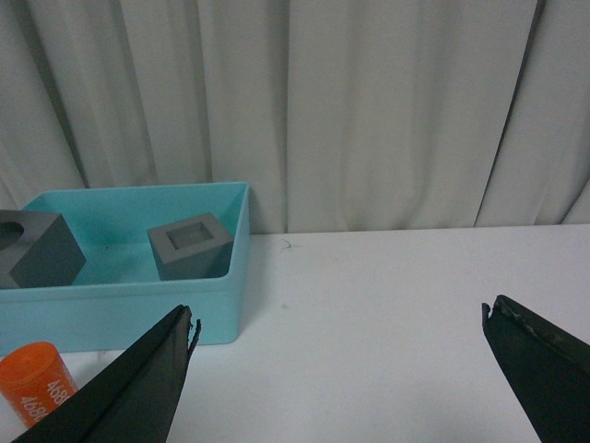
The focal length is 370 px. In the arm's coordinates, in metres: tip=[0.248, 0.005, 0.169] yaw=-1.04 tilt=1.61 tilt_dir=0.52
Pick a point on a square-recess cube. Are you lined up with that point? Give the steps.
Square-recess cube: pixel (191, 248)
Going straight down, the gripper lands: below the picture
Offset right in the picture ≈ -0.138 m
Offset up in the picture ≈ 0.304 m
Picture right, in the arm's axes = (cos(yaw), sin(yaw)) = (cos(-1.04), sin(-1.04)) = (0.506, -0.862)
Picture up, in the arm's axes = (-sin(yaw), cos(yaw)) = (0.862, 0.506)
Move = offset right * picture right + offset up * picture up = -0.138 * (0.506, -0.862) + 0.304 * (0.862, 0.506) = (0.192, 0.273) m
Target = tip + move = (0.248, 0.005) + (0.192, 0.273) = (0.440, 0.278) m
Length of the move = sqrt(0.192^2 + 0.273^2) = 0.334 m
Lined up (within 0.02 m)? 0.334 >= 0.02, so no
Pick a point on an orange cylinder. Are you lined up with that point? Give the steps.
Orange cylinder: pixel (38, 383)
Going straight down, the gripper lands: below the picture
Offset right in the picture ≈ -0.225 m
Offset up in the picture ≈ 0.128 m
Picture right, in the arm's axes = (cos(yaw), sin(yaw)) = (cos(-1.04), sin(-1.04)) = (0.506, -0.862)
Picture up, in the arm's axes = (-sin(yaw), cos(yaw)) = (0.862, 0.506)
Move = offset right * picture right + offset up * picture up = -0.225 * (0.506, -0.862) + 0.128 * (0.862, 0.506) = (-0.004, 0.259) m
Target = tip + move = (0.248, 0.005) + (-0.004, 0.259) = (0.244, 0.264) m
Length of the move = sqrt((-0.004)^2 + 0.259^2) = 0.259 m
Lined up (within 0.02 m)? 0.259 >= 0.02, so no
